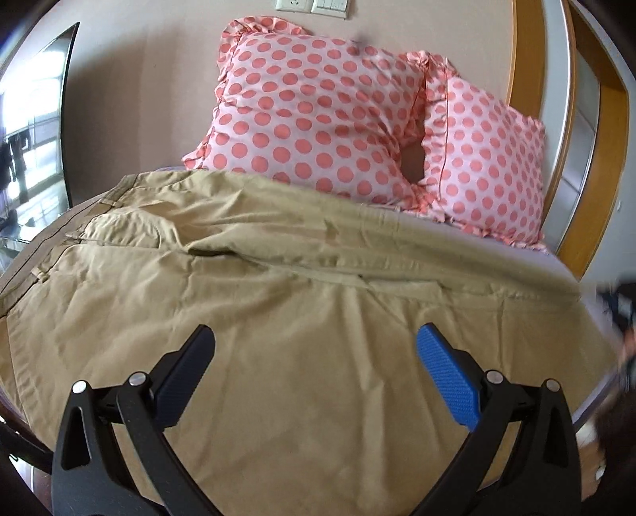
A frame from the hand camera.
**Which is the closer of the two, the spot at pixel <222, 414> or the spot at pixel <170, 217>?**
The spot at pixel <222, 414>

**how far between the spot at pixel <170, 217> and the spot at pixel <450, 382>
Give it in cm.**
Roughly 31.8 centimeters

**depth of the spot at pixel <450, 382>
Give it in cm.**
Roughly 7.4 centimeters

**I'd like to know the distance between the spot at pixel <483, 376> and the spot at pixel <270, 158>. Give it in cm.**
Roughly 39.7 centimeters

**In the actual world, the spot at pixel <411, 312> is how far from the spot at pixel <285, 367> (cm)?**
Roughly 13.0 centimeters

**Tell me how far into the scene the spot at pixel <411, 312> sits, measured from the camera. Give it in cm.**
Roughly 21.6 centimeters

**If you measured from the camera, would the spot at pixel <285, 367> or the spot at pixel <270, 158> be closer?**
The spot at pixel <285, 367>

